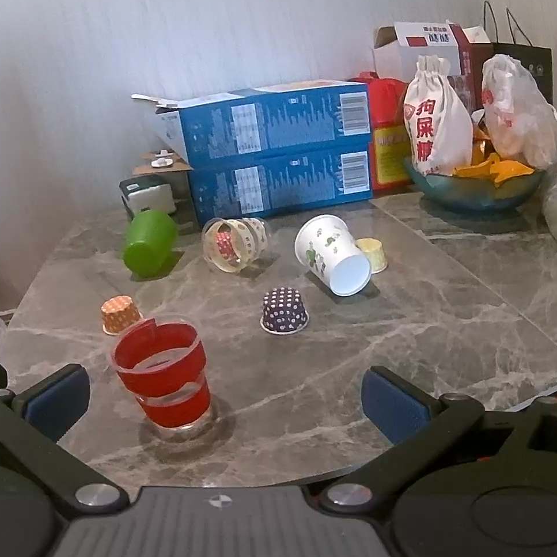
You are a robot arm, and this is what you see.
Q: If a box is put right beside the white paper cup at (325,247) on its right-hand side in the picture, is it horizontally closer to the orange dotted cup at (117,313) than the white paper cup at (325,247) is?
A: no
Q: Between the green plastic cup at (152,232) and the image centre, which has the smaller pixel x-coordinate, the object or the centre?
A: the object
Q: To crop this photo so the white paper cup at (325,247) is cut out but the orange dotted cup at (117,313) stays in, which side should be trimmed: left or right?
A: right
